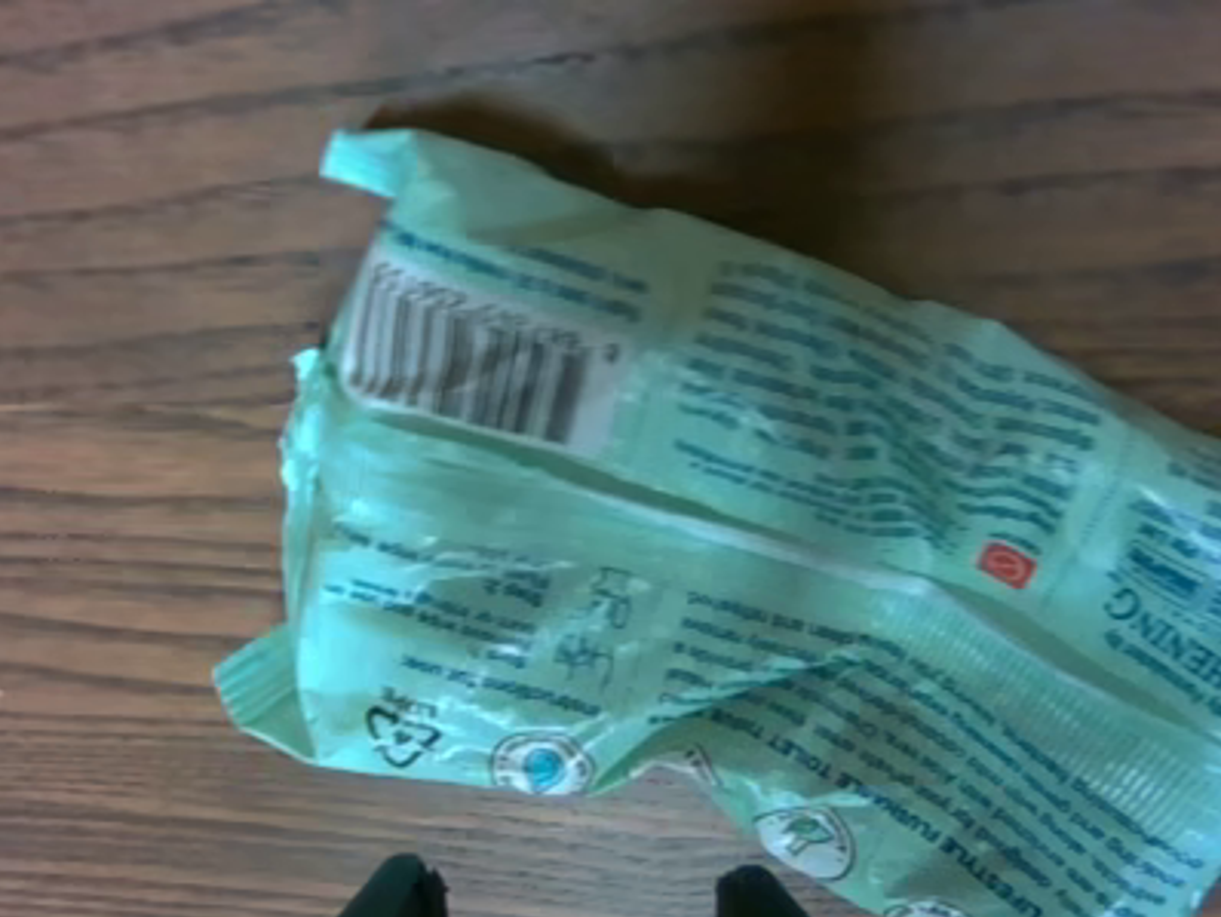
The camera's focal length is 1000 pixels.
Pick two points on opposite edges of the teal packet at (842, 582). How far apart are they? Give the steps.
Actual size ≈ 6.3 cm
Endpoints: (757, 839), (936, 304)
Size in the image = √((936 − 757)² + (839 − 304)²) = 564 px
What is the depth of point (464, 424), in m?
0.098
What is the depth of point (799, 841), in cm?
11.5
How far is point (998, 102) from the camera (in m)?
0.101
